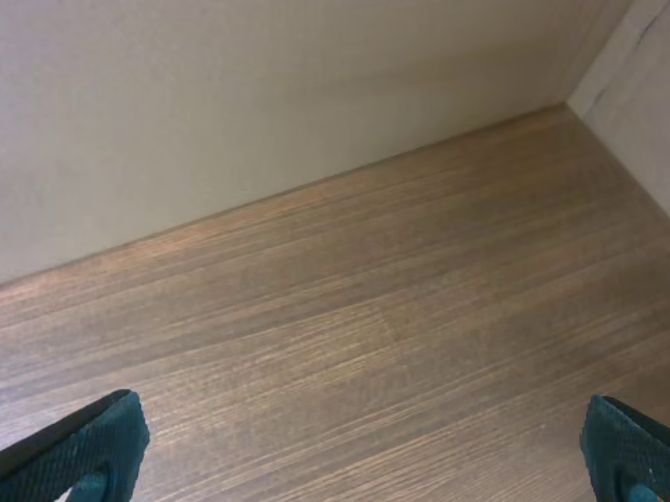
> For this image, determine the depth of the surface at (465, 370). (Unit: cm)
36.6 cm.
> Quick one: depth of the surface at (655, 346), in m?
0.376 m.
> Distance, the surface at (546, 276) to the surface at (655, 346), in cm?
10.7 cm.
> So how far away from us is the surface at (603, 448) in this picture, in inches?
3.3 in.
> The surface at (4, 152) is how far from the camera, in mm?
293 mm.
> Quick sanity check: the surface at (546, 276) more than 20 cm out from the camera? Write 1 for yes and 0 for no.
1
